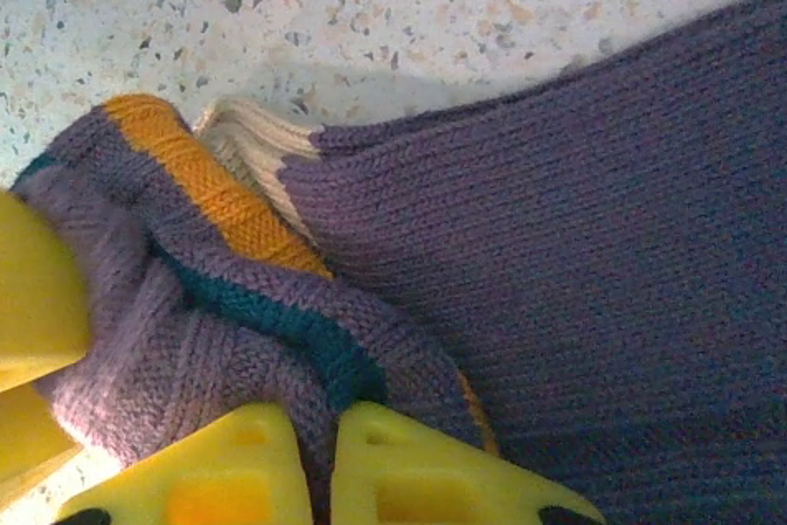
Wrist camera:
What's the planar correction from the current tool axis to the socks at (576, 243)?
3.7 cm to the right, then 2.5 cm up

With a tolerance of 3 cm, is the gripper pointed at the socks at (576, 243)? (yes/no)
no

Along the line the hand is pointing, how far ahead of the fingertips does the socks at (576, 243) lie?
approximately 1.3 cm

